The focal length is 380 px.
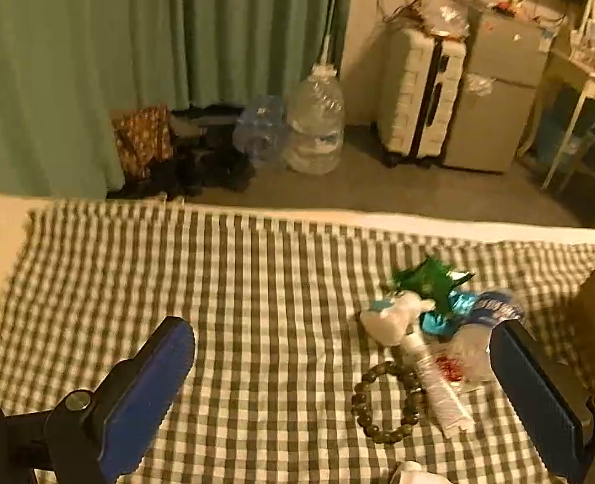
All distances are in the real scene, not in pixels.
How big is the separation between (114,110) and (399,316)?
1.53 m

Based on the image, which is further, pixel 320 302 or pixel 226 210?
pixel 226 210

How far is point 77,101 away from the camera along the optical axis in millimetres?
1016

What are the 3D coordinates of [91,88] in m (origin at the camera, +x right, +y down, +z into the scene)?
(-0.706, -0.493, 1.065)

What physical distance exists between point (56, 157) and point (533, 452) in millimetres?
1243

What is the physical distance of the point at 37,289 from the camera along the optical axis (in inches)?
15.31

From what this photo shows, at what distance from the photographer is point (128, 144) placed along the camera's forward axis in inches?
58.08

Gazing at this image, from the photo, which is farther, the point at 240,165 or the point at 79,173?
the point at 240,165

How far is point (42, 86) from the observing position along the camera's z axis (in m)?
0.81

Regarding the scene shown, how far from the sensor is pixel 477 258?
0.45 m

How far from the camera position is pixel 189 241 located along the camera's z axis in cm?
45.0

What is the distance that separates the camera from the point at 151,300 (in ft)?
1.32

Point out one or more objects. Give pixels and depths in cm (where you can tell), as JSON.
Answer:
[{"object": "white tube", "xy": [439, 385], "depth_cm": 33.3}, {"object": "green checked cloth", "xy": [245, 298], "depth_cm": 41.4}, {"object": "dark bead bracelet", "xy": [387, 403]}, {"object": "white figurine", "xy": [392, 318], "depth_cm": 35.7}]

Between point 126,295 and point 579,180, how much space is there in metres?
2.23

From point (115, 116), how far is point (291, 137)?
0.78m

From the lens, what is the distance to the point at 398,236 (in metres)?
0.47

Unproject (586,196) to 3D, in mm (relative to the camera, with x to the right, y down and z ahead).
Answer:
(1583, -227, 1642)

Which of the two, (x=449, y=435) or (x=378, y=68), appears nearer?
(x=449, y=435)
